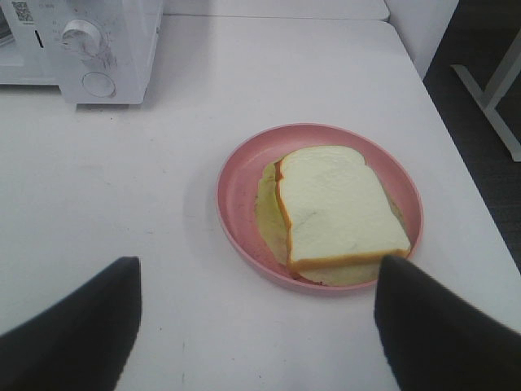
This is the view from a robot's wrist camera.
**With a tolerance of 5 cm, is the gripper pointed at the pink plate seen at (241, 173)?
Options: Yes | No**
No

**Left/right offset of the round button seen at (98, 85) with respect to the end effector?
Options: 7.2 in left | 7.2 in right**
7.2 in left

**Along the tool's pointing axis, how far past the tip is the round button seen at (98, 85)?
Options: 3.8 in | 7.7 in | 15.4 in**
15.4 in

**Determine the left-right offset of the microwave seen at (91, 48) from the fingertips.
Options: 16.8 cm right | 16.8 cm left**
16.8 cm left

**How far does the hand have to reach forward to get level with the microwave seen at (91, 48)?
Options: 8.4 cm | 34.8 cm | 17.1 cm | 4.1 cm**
34.8 cm

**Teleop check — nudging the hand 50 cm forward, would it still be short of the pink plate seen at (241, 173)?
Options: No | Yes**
No

